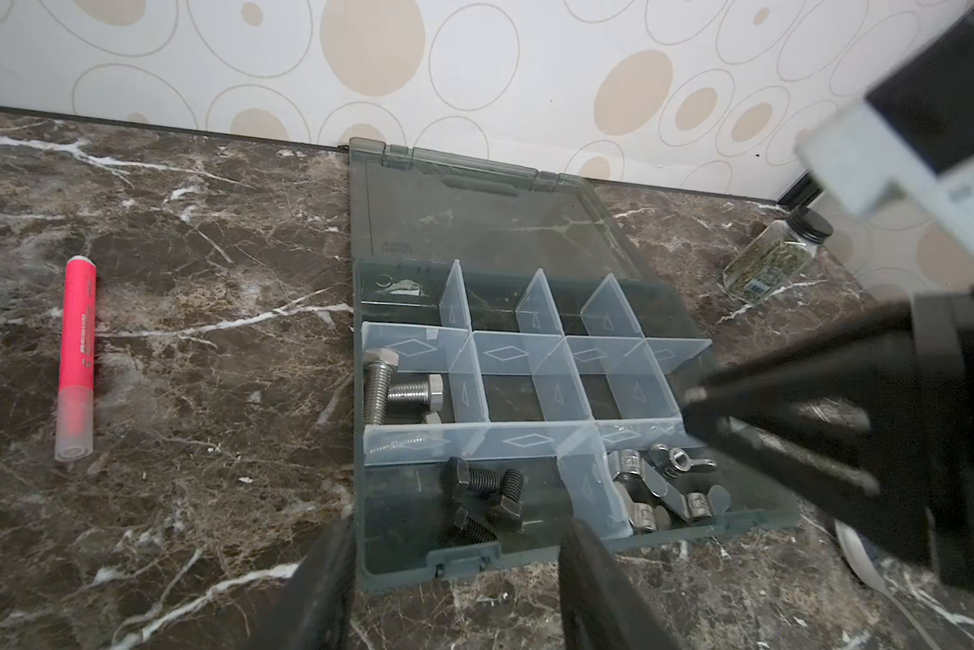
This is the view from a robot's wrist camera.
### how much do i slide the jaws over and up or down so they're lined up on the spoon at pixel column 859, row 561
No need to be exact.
Right by 313 millimetres, then down by 220 millimetres

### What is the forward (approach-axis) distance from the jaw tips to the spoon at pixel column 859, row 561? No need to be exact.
138 millimetres

